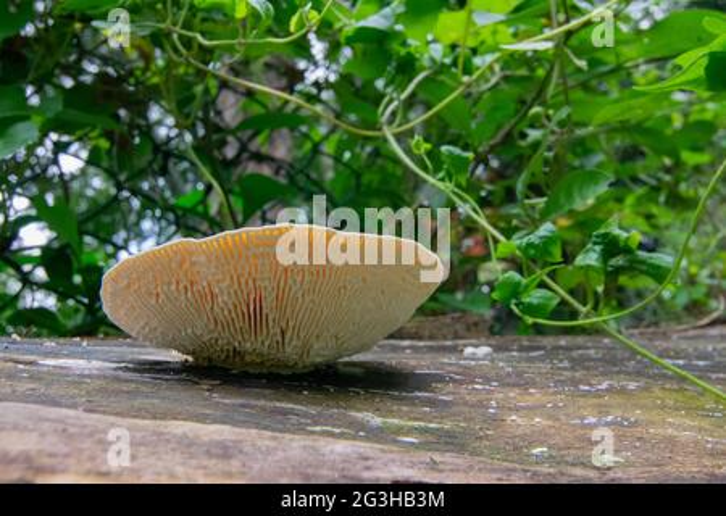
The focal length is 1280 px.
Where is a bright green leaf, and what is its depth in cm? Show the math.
Position in the image: (575, 192)
Edges: (542, 210), (609, 174)
Size in the image = sqrt((609 - 542)**2 + (210 - 174)**2) = 76 px
Physical size ~ 3.0 cm
Depth = focal length * physical size / size in the image = 1280 * 3.0 / 76 = 50.5 cm
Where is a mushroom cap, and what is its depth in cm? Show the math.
Position in the image: (267, 295)
Edges: (105, 302), (434, 289)
Size in the image = sqrt((434 - 105)**2 + (302 - 289)**2) = 329 px
Physical size ~ 9.9 cm
Depth = focal length * physical size / size in the image = 1280 * 9.9 / 329 = 38.5 cm
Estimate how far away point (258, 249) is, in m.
0.362
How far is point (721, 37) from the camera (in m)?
0.362
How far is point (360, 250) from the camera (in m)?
0.359
